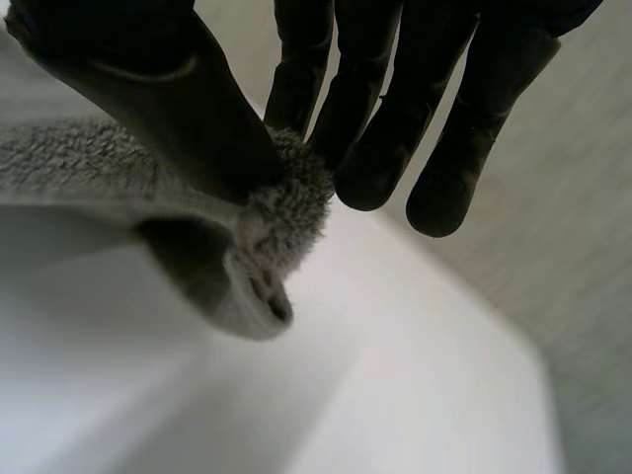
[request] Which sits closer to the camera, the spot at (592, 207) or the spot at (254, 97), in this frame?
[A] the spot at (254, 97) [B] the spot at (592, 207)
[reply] B
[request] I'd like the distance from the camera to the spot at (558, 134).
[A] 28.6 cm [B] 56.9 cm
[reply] B
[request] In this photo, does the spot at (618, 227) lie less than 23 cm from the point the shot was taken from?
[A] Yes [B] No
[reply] B
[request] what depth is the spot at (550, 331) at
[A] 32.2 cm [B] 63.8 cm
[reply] B
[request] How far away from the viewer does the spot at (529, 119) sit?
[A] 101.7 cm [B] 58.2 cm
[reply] B
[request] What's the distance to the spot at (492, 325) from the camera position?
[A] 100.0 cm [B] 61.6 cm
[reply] B
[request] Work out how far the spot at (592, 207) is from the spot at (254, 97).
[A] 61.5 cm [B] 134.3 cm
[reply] A
